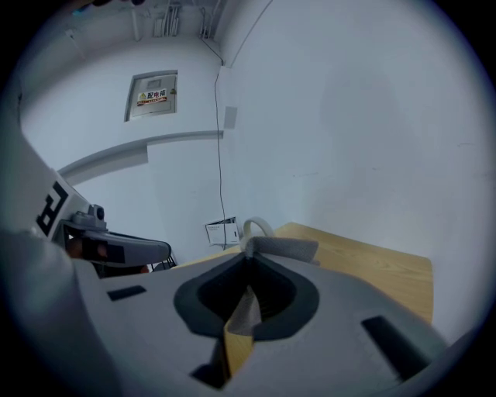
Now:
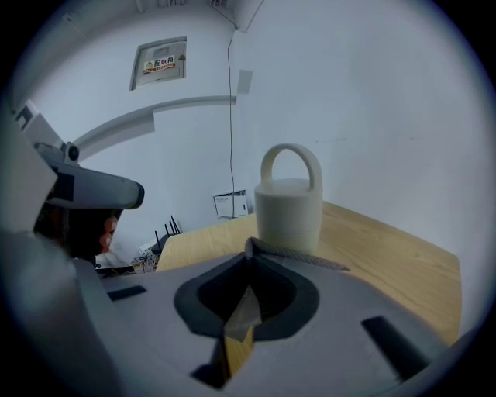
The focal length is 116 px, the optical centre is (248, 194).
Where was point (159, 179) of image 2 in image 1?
[152, 209]
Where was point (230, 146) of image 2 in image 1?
[219, 177]
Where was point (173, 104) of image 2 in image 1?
[166, 138]
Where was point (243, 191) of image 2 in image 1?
[234, 219]
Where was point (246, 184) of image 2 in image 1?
[235, 212]
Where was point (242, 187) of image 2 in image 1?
[232, 214]
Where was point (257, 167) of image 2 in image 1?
[245, 195]
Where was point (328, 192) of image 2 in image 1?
[306, 218]
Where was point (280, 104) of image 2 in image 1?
[261, 141]
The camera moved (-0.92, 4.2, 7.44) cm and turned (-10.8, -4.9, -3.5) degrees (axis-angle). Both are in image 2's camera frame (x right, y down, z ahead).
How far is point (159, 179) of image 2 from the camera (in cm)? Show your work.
In image 1: (152, 209)
Lens distortion: too large to triangulate
Depth ≈ 82.8 cm
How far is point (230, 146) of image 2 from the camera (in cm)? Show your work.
In image 1: (219, 177)
Lens distortion: small
With the camera's turn undone = (219, 177) rotated by (10.8, 4.9, 3.5) degrees = (230, 153)
Disparity in y = 153 − 146 = 7 px, too small to triangulate
Depth ≈ 91.0 cm
